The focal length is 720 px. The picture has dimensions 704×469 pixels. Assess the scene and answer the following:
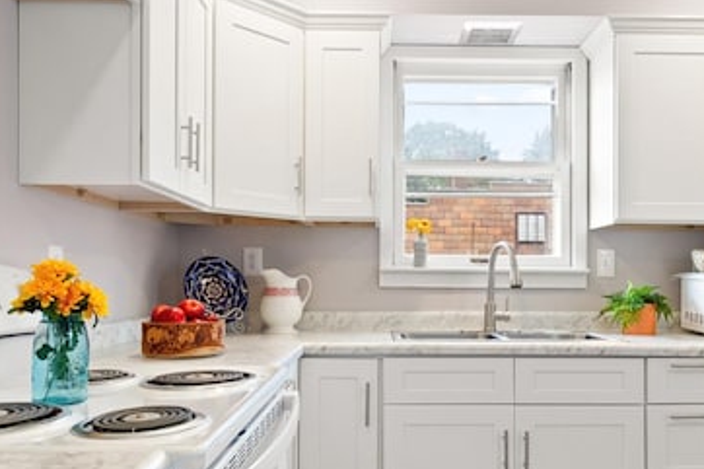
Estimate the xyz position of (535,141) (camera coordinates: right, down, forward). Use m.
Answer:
(0.84, -0.43, 3.45)

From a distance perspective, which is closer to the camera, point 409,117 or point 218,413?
point 218,413

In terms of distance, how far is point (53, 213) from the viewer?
76.4 inches

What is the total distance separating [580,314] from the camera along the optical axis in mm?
3231

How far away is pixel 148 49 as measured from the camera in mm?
1855

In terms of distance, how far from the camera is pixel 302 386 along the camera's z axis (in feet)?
8.17

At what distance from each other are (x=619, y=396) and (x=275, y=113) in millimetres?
1618

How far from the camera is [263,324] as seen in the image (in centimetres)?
304

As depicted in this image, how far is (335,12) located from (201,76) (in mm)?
785

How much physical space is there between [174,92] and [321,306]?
1.37m

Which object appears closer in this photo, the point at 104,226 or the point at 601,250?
the point at 104,226

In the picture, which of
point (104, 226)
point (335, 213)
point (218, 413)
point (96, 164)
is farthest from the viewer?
point (335, 213)

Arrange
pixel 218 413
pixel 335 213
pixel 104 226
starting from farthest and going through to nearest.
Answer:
1. pixel 335 213
2. pixel 104 226
3. pixel 218 413

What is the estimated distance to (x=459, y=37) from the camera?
331 centimetres

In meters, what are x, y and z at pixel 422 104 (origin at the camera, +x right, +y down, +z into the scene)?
(0.32, -0.60, 3.43)

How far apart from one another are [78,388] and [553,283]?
2.43 m

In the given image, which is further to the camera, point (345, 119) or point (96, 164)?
point (345, 119)

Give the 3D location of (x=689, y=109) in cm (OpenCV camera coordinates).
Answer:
(134, -49, 303)

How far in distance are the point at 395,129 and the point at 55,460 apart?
2684 millimetres

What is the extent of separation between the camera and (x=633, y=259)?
3.28 meters

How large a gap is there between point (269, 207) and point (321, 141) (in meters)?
0.37

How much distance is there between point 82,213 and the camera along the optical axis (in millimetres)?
2139

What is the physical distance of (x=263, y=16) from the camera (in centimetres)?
278
